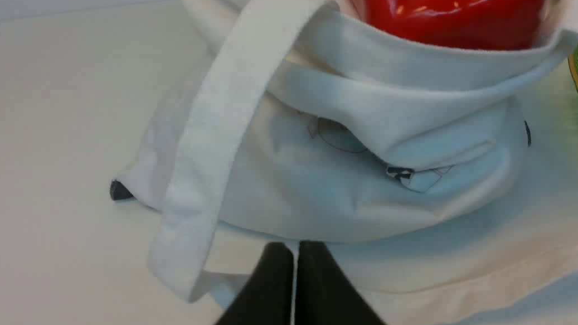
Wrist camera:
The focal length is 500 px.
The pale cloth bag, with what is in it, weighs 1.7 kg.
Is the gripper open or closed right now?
It looks closed, or very nearly so, with only a thin gap between its dark fingers.
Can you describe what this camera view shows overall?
A pale cloth bag with a wide strap lies slumped on a light, plain surface. Something shiny and red shows at the top of the bag, and a bit of something green and yellow is at the right edge. The dark tips of the gripper are at the bottom of the view.
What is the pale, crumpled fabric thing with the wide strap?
It is a cloth bag, like a tote bag.
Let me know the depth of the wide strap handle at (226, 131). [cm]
I'd estimate 17.2 cm.
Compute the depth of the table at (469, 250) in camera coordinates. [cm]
The depth is 29.3 cm.
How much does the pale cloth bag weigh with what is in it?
It weighs 1.7 kg.
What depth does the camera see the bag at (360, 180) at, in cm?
Its depth is about 26.2 cm.
